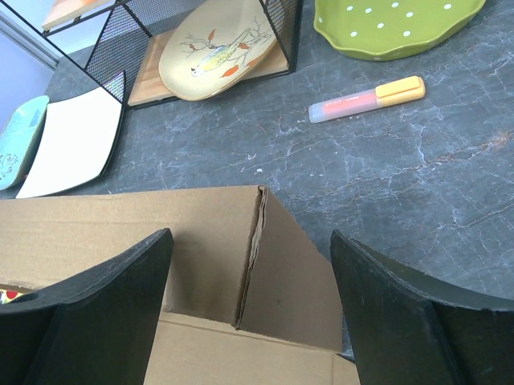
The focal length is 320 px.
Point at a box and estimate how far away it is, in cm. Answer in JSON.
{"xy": [249, 272], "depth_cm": 13.0}
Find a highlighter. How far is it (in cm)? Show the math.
Location: (409, 88)
Edge pixels: (309, 113), (424, 85)
Apparent span = √((424 - 309)² + (113 - 85)²) = 118 px
Physical span ≈ 11.6 cm
Depth = focal length × physical span / apparent span = 320 × 11.6 / 118 = 31.5 cm
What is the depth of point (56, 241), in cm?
18.8
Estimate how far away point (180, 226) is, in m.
0.153
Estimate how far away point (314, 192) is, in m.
0.325
